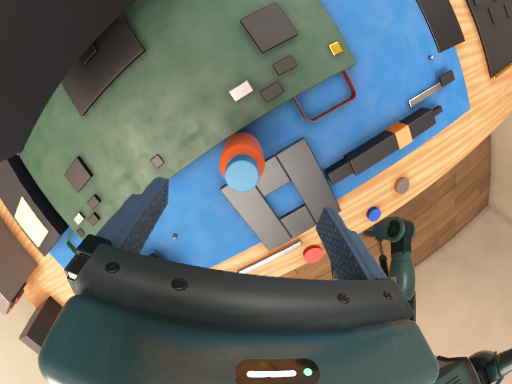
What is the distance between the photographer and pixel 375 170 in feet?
1.011

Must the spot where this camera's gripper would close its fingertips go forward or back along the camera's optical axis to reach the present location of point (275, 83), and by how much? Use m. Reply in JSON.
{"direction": "forward", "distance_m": 0.079}

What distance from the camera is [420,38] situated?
214mm

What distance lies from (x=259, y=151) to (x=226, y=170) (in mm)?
45

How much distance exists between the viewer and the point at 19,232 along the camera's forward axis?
334 millimetres

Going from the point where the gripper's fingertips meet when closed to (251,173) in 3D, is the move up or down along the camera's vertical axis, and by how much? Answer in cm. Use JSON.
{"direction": "up", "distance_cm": 2.6}

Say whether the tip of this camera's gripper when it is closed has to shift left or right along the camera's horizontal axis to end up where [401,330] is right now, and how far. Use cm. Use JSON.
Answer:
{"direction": "right", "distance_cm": 5.2}

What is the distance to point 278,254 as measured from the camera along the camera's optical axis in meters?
0.364

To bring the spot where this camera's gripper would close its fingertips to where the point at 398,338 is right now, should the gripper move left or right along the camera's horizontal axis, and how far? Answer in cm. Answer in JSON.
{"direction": "right", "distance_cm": 4.9}

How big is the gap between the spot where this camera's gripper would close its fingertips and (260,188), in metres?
0.151

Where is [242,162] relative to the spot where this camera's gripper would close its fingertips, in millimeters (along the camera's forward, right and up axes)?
(40, -5, 36)

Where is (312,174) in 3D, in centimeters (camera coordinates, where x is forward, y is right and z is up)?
(29.7, 7.8, 2.4)

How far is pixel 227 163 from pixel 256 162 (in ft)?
0.092

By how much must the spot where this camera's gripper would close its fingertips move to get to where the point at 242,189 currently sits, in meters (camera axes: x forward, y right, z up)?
(0.051, -0.006, 0.012)

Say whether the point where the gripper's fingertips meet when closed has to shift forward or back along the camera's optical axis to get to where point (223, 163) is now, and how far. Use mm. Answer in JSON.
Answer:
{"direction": "forward", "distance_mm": 67}

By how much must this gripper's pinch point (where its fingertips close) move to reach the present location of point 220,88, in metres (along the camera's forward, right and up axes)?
(0.085, -0.035, 0.131)

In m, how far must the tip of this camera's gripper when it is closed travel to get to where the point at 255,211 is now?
0.166

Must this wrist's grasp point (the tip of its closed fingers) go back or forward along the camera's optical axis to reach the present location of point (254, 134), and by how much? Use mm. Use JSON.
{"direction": "forward", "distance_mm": 125}

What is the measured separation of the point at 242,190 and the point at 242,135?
0.267 ft

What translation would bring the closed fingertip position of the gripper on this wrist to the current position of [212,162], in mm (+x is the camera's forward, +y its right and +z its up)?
(138, -52, 49)
